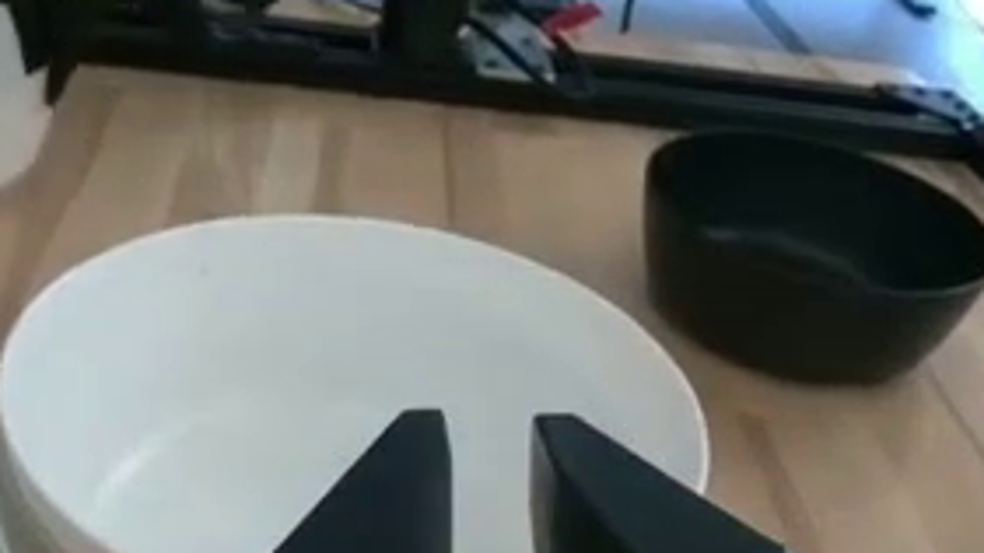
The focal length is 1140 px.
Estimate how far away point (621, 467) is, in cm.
9.3
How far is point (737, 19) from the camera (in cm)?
365.5
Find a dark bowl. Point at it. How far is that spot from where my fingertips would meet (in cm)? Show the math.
Where the fingertips would meet: pixel (519, 456), depth ≈ 10.9 cm
Dark bowl: pixel (884, 257), depth ≈ 56.4 cm
Forward = object depth − fingertip depth = 56.4 − 10.9 = 45.5 cm
Right of the fingertips ≈ 22.6 cm
Down from the fingertips ≈ -2.1 cm
Total distance = √(forward² + right² + down²) = √(45.5² + 22.6² + (-2.1)²) = 50.8 cm
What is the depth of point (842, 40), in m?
3.614
